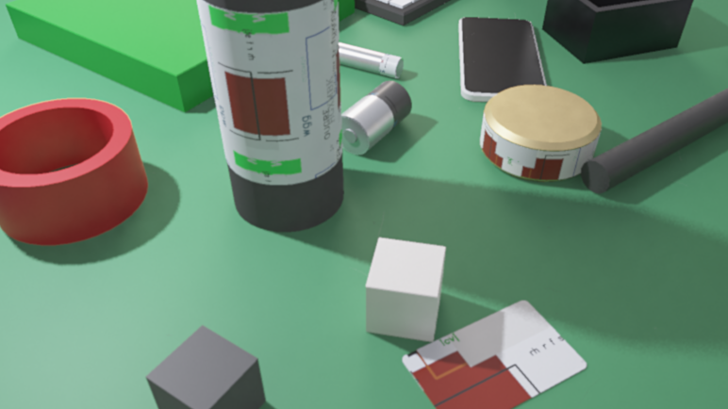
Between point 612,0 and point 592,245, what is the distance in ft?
1.136

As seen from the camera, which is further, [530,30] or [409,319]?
[530,30]

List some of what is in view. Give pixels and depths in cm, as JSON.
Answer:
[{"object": "bin", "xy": [617, 23], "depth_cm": 57.7}, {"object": "block", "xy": [207, 388], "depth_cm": 29.2}]

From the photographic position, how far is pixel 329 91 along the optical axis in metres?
0.376

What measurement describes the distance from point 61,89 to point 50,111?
0.404 feet

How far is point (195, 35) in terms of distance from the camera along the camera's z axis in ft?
1.842

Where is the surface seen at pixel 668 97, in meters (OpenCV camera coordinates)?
(0.263, -0.093, 0.550)

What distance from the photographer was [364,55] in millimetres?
573

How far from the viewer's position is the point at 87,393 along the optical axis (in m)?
0.333

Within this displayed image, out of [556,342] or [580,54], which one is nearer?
[556,342]

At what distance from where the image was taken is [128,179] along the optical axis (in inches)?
16.75

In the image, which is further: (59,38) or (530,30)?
(530,30)

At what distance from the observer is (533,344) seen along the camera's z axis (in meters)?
0.352

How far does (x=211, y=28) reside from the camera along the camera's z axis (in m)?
0.343

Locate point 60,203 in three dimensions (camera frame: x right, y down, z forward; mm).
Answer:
(-183, -1, 396)

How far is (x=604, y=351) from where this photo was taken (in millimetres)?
349

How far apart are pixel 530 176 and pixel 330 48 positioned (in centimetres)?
18.0

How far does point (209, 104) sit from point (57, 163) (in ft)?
0.420
